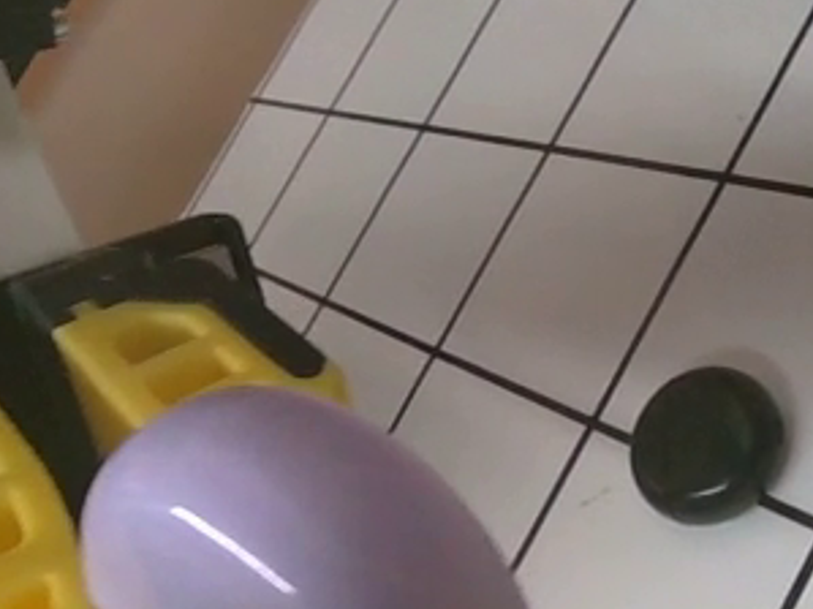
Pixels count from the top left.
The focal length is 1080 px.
Should a rope on the black case seen at (711, 444) be pulled leftwards to centre it in the frame? yes
If the goal is to get the black case seen at (711, 444) farther from the photo's vertical midline, should I tap its left or right side? left
